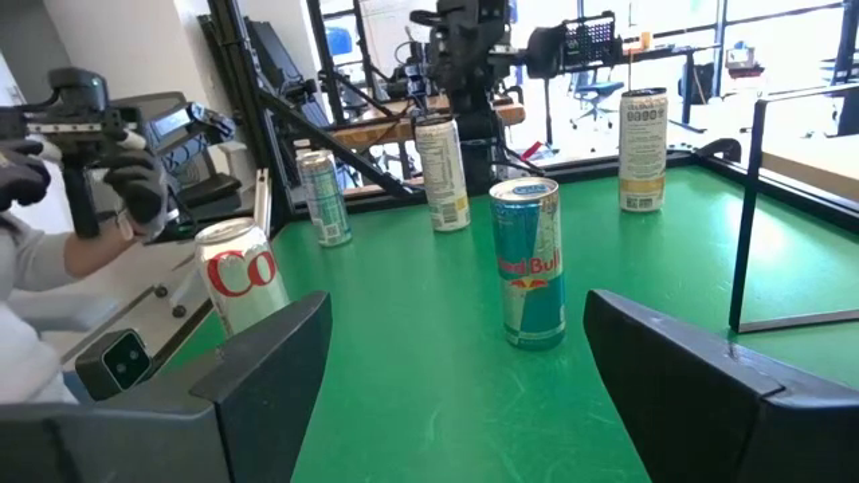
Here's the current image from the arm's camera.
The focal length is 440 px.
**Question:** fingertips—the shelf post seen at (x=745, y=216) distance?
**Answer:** 12 in.

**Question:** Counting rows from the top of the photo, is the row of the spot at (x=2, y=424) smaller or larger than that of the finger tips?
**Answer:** Larger.

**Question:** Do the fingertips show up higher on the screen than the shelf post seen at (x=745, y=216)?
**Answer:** No.

